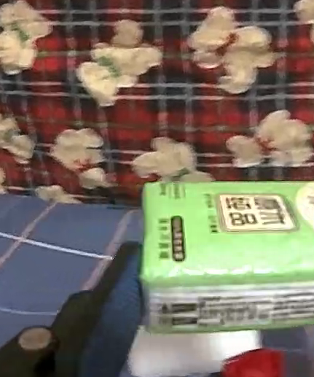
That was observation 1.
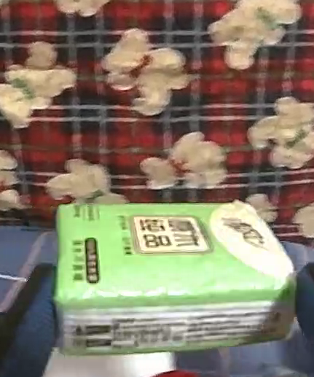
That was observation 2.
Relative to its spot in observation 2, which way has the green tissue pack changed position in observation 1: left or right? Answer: right
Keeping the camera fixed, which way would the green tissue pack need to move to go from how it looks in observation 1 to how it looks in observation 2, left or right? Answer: left
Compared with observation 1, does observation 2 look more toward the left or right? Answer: right
